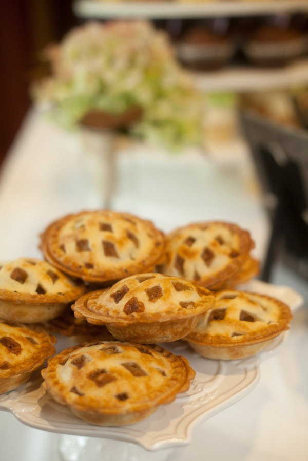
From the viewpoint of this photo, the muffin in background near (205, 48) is 95.7 centimetres away.
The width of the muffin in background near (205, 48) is 7.3 centimetres.
